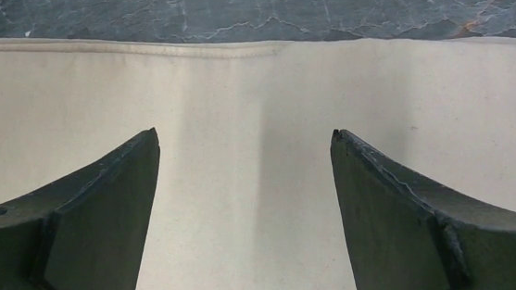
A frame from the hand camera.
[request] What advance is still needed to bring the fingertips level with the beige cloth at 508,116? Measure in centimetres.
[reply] roughly 4.6 centimetres
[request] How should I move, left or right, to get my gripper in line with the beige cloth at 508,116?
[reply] right
